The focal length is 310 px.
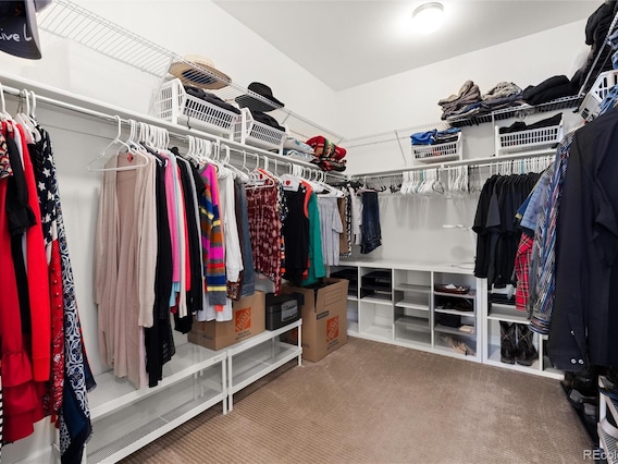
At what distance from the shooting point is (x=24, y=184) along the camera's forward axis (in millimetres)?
992

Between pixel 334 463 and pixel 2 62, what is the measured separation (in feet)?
7.75

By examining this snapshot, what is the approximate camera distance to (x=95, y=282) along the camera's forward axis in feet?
5.45

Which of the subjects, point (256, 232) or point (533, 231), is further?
point (256, 232)

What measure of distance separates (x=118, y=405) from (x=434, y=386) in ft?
6.53

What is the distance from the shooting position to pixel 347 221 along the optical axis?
3043 millimetres

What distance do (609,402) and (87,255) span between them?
98.1 inches

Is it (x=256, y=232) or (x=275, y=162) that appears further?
(x=275, y=162)

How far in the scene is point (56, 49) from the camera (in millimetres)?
1517

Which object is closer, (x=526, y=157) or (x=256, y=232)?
(x=256, y=232)

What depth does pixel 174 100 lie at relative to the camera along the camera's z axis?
1790mm

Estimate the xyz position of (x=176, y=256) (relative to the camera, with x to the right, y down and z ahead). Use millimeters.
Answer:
(-624, 116, 1468)

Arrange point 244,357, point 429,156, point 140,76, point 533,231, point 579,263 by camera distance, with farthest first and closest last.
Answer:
1. point 429,156
2. point 244,357
3. point 140,76
4. point 533,231
5. point 579,263

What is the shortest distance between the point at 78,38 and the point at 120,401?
1926 mm

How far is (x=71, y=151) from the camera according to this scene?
5.29 ft

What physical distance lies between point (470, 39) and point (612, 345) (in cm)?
291

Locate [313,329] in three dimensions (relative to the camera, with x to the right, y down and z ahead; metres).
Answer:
(0.04, 0.83, 2.65)

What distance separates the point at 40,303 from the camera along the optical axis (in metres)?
1.02

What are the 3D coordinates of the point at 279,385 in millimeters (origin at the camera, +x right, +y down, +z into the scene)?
(-220, 1116, 2281)

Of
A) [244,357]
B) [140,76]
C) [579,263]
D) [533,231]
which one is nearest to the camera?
[579,263]

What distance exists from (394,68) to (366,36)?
712 mm

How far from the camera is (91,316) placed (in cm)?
168

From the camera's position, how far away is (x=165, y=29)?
207 cm
